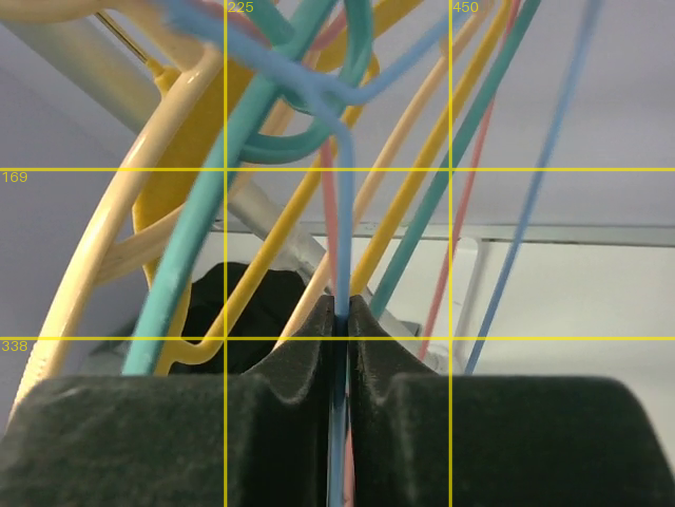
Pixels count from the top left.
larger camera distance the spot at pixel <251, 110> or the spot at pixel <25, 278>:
spot at pixel <25, 278>
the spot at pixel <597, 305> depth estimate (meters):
0.47
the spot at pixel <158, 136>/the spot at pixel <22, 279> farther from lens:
spot at pixel <22, 279>
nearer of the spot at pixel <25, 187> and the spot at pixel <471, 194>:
spot at pixel <471, 194>
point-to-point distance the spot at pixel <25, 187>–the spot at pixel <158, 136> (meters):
0.74
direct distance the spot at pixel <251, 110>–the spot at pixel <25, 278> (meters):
0.77
